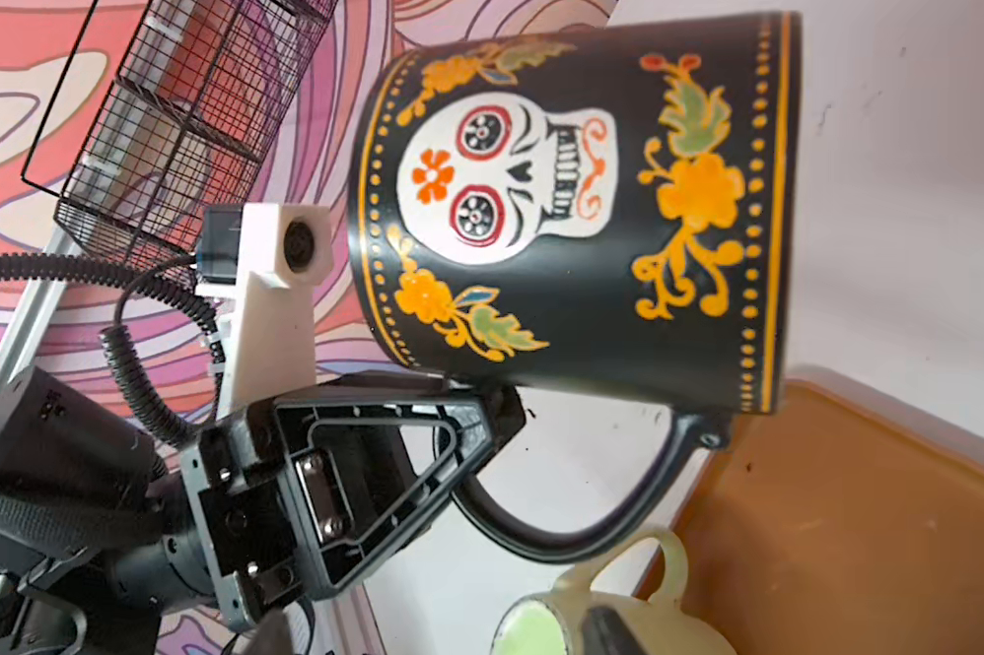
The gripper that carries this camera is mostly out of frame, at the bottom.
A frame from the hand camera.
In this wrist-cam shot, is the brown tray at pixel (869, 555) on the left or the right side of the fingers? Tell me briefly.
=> Easy: right.
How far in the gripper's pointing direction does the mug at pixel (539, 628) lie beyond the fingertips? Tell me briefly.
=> Estimated 140 mm.
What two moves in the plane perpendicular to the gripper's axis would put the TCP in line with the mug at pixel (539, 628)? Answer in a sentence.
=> Move the gripper 47 mm to the right and 184 mm down.
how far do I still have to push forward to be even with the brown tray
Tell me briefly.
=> Approx. 150 mm.
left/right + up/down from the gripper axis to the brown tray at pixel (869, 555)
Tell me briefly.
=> Move 193 mm to the right and 150 mm down.
